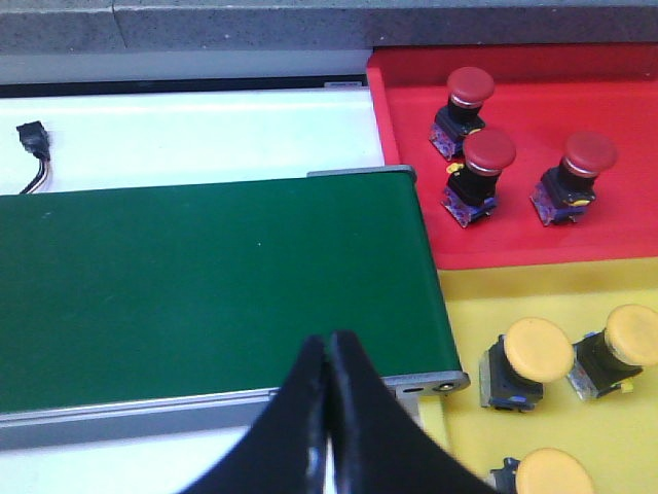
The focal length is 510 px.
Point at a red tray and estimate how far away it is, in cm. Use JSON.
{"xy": [556, 90], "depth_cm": 52.2}
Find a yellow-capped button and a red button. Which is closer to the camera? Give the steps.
Yellow-capped button: at (538, 349), depth: about 28.4 cm
Red button: at (471, 84), depth: about 40.9 cm
Depths: 28.4 < 40.9
Answer: yellow-capped button
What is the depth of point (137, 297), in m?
0.306
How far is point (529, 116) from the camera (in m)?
0.499
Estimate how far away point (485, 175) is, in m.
0.372
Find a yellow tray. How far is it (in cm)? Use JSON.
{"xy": [609, 432], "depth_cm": 33.2}
